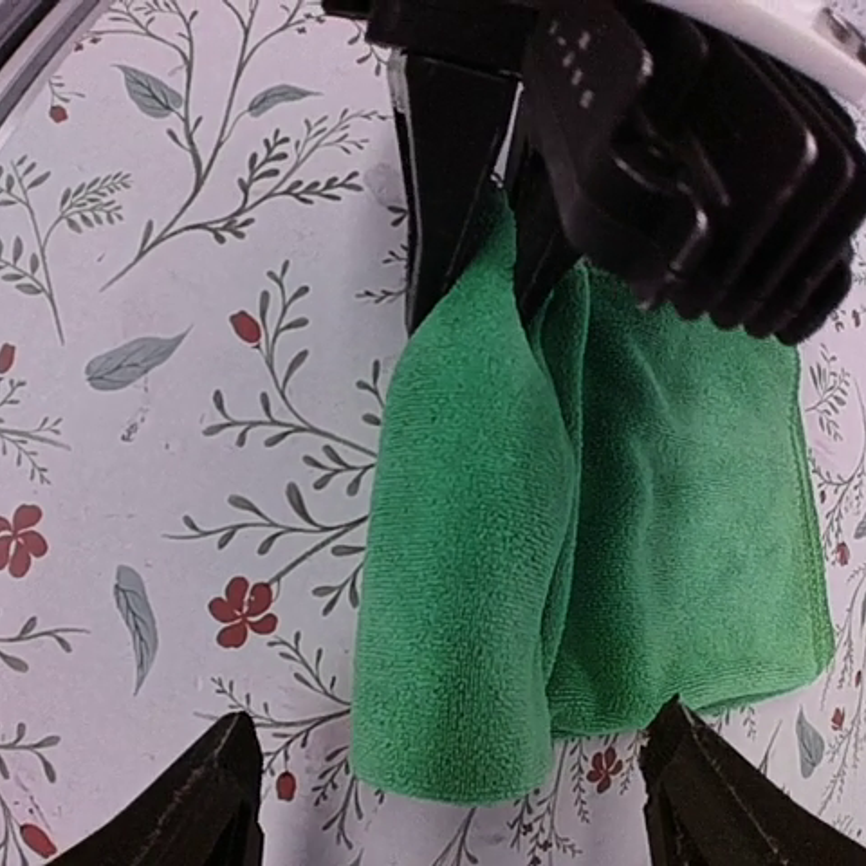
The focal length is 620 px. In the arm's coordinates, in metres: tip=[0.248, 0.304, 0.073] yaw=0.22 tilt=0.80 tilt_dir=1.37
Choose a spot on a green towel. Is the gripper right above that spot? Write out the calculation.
Green towel: at (594, 542)
Spot straight below the gripper: (417, 723)
Error right in the picture ≈ 0.065 m
Error up in the picture ≈ 0.040 m
Picture right, in the arm's axes = (cos(yaw), sin(yaw)) = (cos(0.22), sin(0.22)) = (0.976, 0.218)
Picture up, in the arm's axes = (-sin(yaw), cos(yaw)) = (-0.218, 0.976)
Move = error right × picture right + error up × picture up = 0.065 × (0.976, 0.218) + 0.040 × (-0.218, 0.976) = (0.055, 0.053) m
New position = tip + move = (0.248, 0.304) + (0.055, 0.053) = (0.303, 0.357) m
Length of the move = √(0.055² + 0.053²) = 0.076 m
Lined up (within 0.02 m)? 0.076 ≥ 0.02, so no
